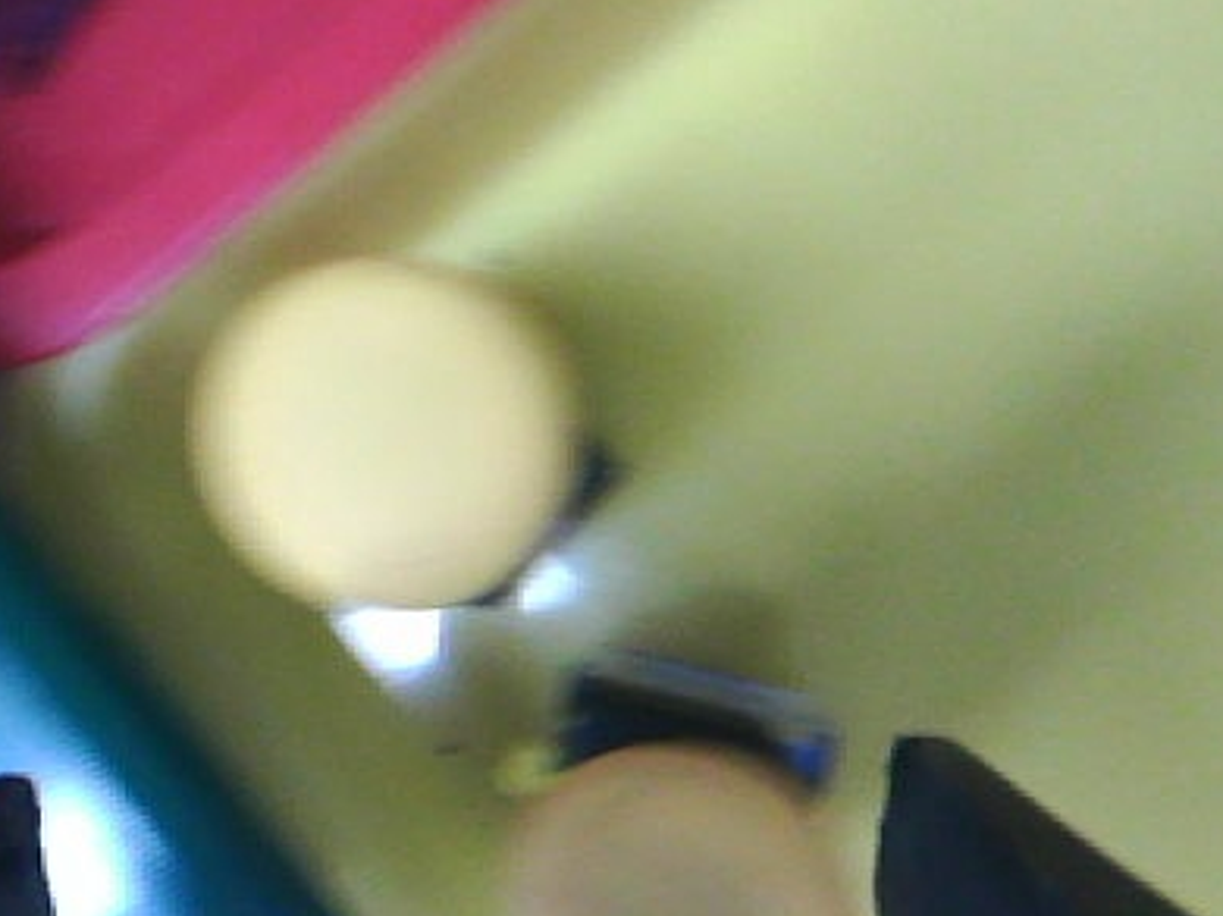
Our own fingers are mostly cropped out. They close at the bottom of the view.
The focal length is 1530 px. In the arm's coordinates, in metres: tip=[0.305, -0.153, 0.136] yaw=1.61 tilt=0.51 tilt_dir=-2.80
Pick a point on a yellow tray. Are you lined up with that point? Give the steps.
Yellow tray: at (970, 164)
Spot straight below the gripper: (552, 809)
Error right in the image ≈ 0.059 m
Error up in the image ≈ 0.087 m
Image right, in the arm's axes = (cos(yaw), sin(yaw)) = (cos(1.61), sin(1.61)) = (-0.039, 0.999)
Image up, in the arm's axes = (-sin(yaw), cos(yaw)) = (-0.999, -0.039)
Move = error right × image right + error up × image up = 0.059 × (-0.039, 0.999) + 0.087 × (-0.999, -0.039) = (-0.089, 0.056) m
Target = tip + move = (0.305, -0.153) + (-0.089, 0.056) = (0.216, -0.097) m
Length of the move = √((-0.089)² + 0.056²) = 0.105 m
Lined up (within 0.02 m)? 0.105 ≥ 0.02, so no
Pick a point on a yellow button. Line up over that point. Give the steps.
Yellow button: at (384, 403)
Spot straight below the gripper: (552, 809)
Error right in the image ≈ -0.015 m
Error up in the image ≈ 0.044 m
Image right, in the arm's axes = (cos(yaw), sin(yaw)) = (cos(1.61), sin(1.61)) = (-0.039, 0.999)
Image up, in the arm's axes = (-sin(yaw), cos(yaw)) = (-0.999, -0.039)
Move = error right × image right + error up × image up = -0.015 × (-0.039, 0.999) + 0.044 × (-0.999, -0.039) = (-0.043, -0.017) m
Target = tip + move = (0.305, -0.153) + (-0.043, -0.017) = (0.262, -0.170) m
Length of the move = √((-0.043)² + (-0.017)²) = 0.046 m
Already lined up (within 0.02 m)? 0.046 ≥ 0.02, so no
